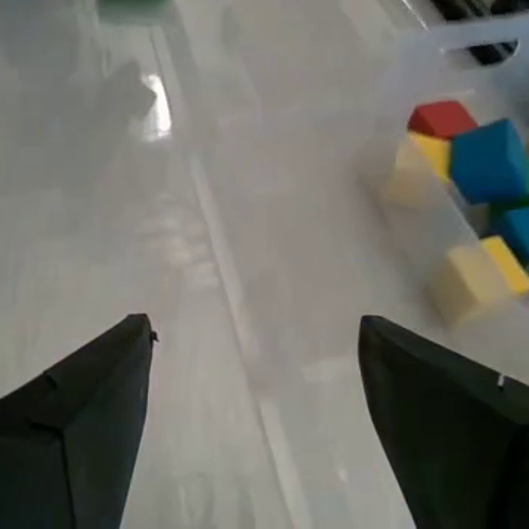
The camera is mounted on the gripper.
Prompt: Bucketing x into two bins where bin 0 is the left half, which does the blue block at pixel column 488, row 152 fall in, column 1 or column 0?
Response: column 1

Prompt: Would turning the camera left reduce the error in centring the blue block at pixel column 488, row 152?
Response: no

